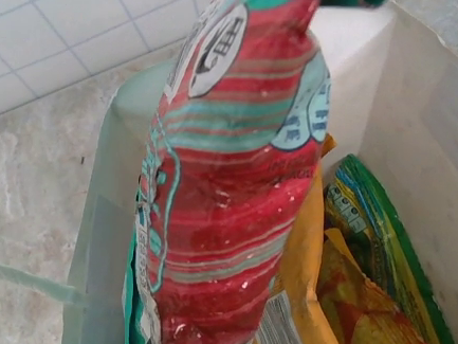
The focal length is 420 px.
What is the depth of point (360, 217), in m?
0.259
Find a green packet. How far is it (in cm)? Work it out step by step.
Position in the image: (358, 206)
Endpoints: (334, 178), (450, 331)
Apparent size = sqrt((450 - 334)**2 + (331 - 178)**2) = 192 px
Real size ~ 10.8 cm
Depth = focal length * real size / apparent size = 420 * 10.8 / 192 = 23.6 cm
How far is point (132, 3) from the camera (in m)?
0.437
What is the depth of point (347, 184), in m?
0.260
